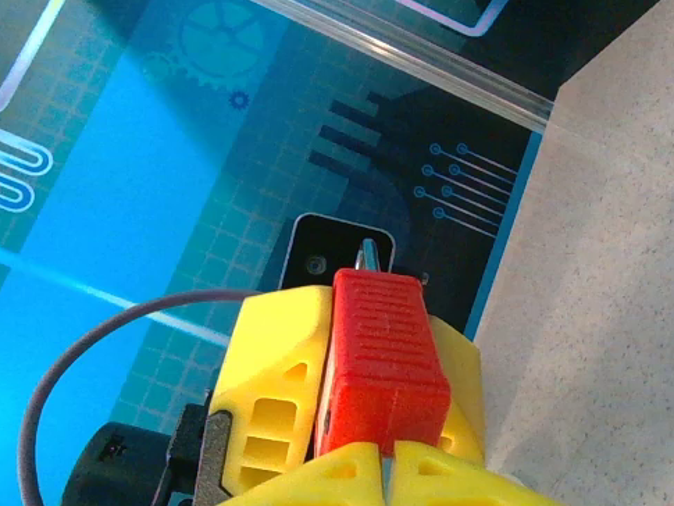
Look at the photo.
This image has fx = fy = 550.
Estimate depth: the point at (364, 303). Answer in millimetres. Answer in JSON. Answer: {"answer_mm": 112}
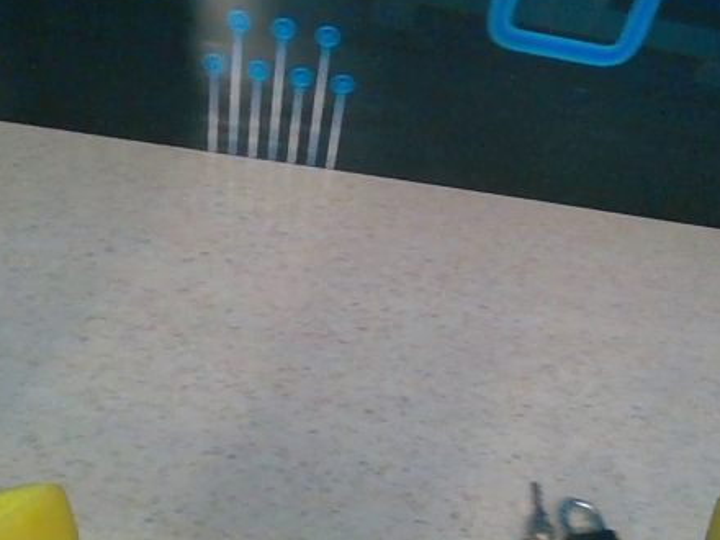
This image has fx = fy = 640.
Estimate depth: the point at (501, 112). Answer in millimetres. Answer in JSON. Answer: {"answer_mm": 579}
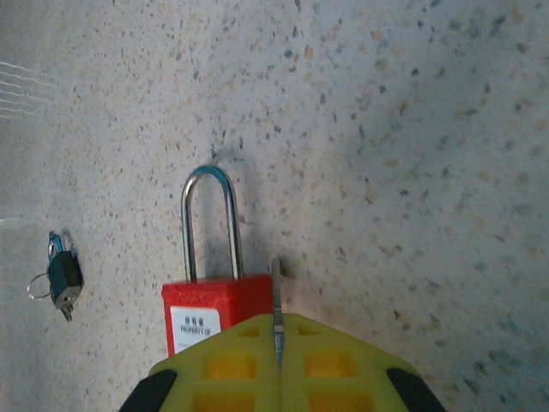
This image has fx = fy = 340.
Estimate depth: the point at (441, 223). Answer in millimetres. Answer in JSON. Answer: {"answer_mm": 80}
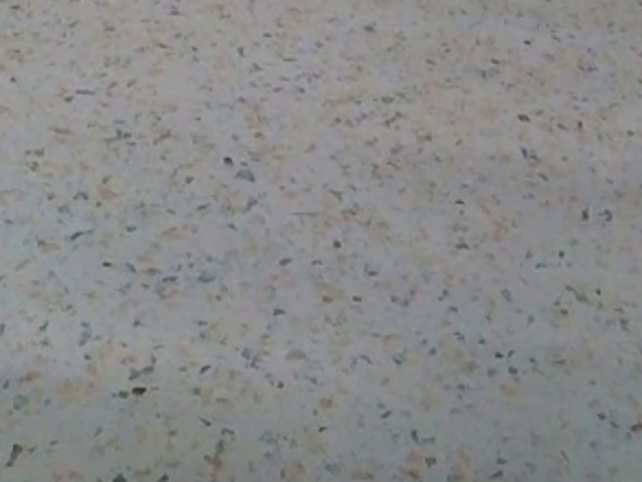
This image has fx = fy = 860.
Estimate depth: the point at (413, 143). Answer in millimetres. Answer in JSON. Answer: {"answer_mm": 249}
